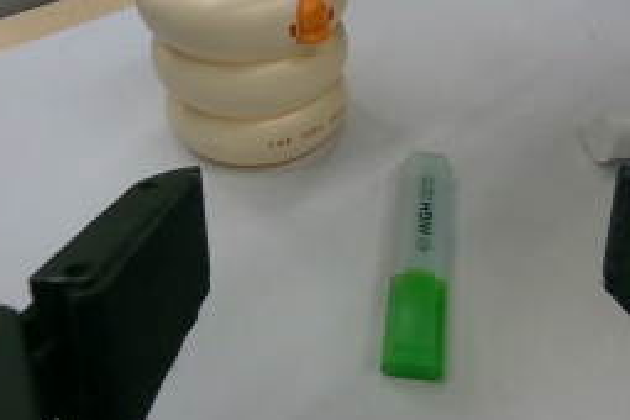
Operator: Does the green highlighter fit in 2 inches of space side to side?
Robot: yep
Operator: How far from the camera would you say the green highlighter is, in inches? Round it. Number only.
Robot: 8
